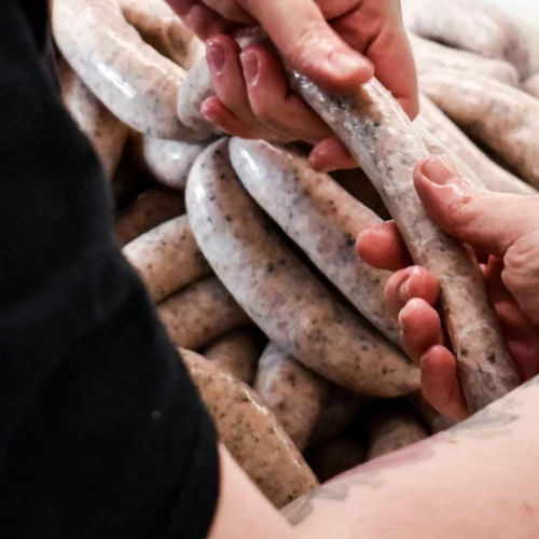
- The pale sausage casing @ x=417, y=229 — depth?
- That's 537 mm.
